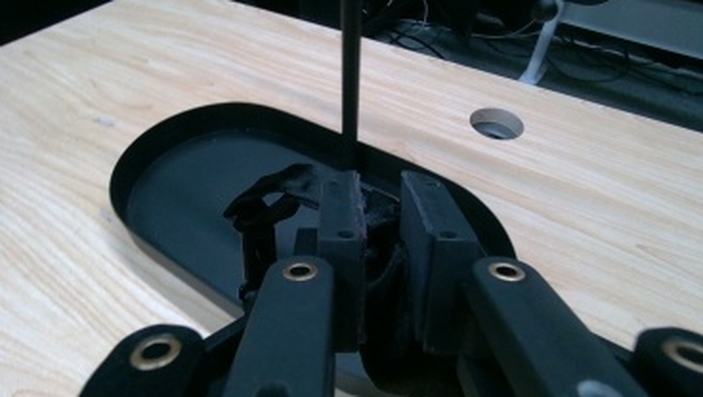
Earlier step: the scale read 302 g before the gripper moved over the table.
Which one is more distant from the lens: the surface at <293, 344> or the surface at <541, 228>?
Of the pair the surface at <293, 344> and the surface at <541, 228>, the one farther out is the surface at <541, 228>.
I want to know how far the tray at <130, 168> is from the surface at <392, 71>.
The Euclidean distance from the tray at <130, 168> to the surface at <392, 71> measures 27.8 centimetres.
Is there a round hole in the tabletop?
Yes, there is a round hole in the tabletop.
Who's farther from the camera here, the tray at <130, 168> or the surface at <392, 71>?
For the tray at <130, 168> versus the surface at <392, 71>, the deeper object is the surface at <392, 71>.
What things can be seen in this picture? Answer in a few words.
Gripper, black tray, dark pole, wooden table, cables
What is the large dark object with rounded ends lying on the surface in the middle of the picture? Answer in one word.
Tray
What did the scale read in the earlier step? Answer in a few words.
302 g
